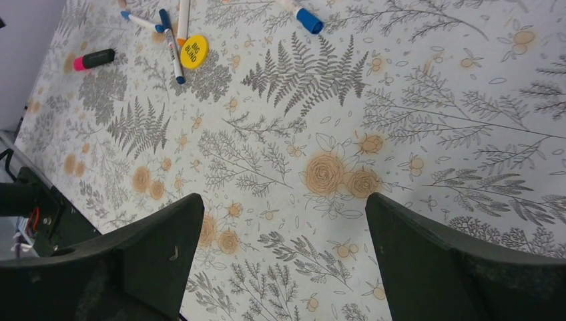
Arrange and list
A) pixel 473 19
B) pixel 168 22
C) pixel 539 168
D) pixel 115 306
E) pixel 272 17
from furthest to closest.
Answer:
1. pixel 168 22
2. pixel 272 17
3. pixel 473 19
4. pixel 539 168
5. pixel 115 306

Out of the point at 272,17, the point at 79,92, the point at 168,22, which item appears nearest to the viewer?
the point at 272,17

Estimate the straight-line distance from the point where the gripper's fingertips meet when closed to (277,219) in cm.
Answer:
17.2

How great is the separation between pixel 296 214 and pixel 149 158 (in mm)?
257

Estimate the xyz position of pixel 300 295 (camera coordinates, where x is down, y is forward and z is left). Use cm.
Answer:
(13.3, 29.1, -1.5)

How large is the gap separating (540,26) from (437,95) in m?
0.088

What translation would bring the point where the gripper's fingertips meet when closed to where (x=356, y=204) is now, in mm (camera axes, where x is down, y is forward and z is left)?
(21, 129, -69)

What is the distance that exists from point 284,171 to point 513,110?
0.212 meters

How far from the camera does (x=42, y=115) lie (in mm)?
620

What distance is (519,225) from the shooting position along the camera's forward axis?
218mm

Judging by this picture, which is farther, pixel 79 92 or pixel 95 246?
pixel 79 92

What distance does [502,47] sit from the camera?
0.239m

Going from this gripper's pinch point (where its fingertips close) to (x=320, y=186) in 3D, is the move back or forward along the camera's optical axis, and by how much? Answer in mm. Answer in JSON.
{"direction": "forward", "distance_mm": 149}

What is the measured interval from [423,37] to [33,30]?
0.879 metres

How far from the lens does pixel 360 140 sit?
285mm

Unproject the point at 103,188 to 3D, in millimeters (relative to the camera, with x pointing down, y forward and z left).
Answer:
(40, 475, 303)

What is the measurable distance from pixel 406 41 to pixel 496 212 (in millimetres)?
172

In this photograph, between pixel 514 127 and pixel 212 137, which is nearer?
pixel 514 127

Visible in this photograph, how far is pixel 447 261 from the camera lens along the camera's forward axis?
7.5 centimetres

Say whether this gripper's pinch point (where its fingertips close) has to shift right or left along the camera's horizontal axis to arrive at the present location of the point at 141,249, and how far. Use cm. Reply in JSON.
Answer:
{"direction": "left", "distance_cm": 4.3}

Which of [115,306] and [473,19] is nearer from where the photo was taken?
[115,306]

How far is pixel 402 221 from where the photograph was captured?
10.4cm

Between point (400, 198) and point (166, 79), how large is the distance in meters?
0.372

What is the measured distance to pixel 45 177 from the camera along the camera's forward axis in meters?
0.575

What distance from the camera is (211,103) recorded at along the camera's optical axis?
38.6 centimetres

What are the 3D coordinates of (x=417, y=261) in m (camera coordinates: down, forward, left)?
(0.032, 0.093, -0.043)

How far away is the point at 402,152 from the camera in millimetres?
265
